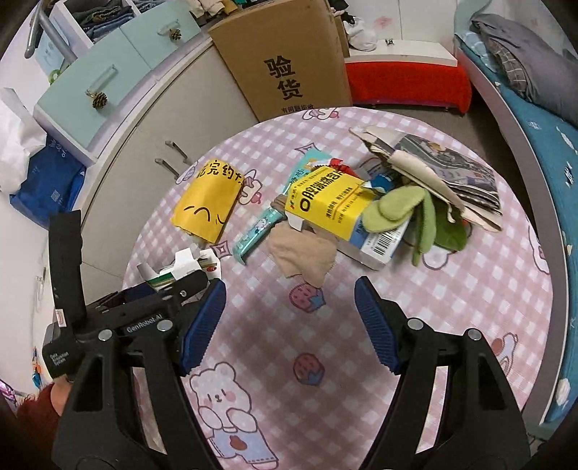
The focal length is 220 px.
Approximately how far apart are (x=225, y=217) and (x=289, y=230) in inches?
3.48

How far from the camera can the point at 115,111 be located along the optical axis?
45.9 cm

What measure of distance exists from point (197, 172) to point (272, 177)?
0.138 metres

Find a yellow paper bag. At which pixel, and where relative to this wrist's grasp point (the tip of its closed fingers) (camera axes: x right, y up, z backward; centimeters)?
(208, 201), offset (-9.0, 6.0, -9.9)

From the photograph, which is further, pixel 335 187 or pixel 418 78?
pixel 418 78

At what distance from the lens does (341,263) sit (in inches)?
7.65

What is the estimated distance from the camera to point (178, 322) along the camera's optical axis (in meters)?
0.072

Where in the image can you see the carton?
[188, 271]

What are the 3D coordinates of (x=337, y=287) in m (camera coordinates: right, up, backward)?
(0.040, -0.056, -0.187)

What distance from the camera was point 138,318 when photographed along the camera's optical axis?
0.355ft

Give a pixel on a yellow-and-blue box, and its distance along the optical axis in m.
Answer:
[340,213], 0.156 m

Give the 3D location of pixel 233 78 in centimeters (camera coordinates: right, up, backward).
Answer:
(-25.7, 64.4, -82.3)

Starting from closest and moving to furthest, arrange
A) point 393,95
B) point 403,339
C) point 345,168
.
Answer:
point 403,339 → point 345,168 → point 393,95

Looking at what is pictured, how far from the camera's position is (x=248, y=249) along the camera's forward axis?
0.212 m

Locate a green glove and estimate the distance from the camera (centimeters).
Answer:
(402,202), 12.7 centimeters

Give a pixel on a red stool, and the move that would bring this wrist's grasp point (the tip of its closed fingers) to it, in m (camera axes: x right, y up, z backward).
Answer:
(408,83), offset (0.654, 0.810, -0.805)

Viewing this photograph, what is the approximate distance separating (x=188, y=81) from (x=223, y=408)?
858mm

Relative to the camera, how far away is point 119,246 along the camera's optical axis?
1.476 ft

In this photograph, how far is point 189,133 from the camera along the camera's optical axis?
0.657 m

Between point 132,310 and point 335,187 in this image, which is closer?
point 132,310

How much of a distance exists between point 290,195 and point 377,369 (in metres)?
0.162

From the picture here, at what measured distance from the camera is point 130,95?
1.628 ft

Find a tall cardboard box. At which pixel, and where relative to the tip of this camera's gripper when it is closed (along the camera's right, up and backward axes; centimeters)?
(285, 62), offset (-2.0, 66.3, -57.6)
